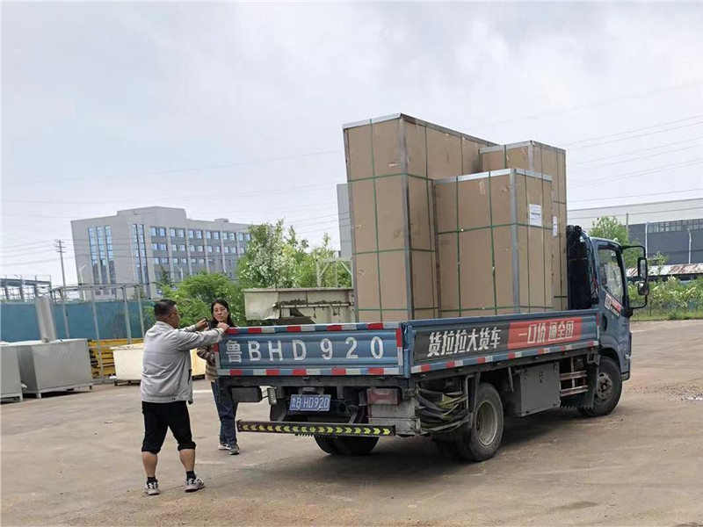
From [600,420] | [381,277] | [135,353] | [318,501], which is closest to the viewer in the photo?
[318,501]

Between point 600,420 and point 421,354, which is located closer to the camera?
point 421,354

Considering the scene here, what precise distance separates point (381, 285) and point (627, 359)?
435 centimetres

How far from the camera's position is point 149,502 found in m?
5.74

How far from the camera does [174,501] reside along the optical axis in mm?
5688

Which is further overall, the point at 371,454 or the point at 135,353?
the point at 135,353

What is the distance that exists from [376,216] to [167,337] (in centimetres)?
258

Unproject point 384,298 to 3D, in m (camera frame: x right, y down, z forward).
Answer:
(0.36, 0.37, 7.18)

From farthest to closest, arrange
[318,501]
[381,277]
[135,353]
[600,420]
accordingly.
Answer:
[135,353] → [600,420] → [381,277] → [318,501]

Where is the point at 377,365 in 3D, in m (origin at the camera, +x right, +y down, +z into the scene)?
(0.22, 0.85, 5.53)

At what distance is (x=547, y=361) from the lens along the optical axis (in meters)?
7.57

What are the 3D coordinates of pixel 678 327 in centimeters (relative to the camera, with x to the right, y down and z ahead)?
(1456, 283, 2962)

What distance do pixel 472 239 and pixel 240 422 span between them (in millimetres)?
3160

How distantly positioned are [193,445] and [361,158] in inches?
135

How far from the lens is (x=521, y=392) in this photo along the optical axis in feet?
23.3

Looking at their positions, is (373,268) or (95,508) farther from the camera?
(373,268)

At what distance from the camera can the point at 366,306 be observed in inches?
288

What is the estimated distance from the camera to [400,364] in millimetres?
5402

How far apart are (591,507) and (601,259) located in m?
4.57

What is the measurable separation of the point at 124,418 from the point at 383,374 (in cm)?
691

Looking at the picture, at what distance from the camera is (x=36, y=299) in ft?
49.6

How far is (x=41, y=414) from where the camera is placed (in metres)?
12.0

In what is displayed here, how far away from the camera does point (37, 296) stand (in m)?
15.9
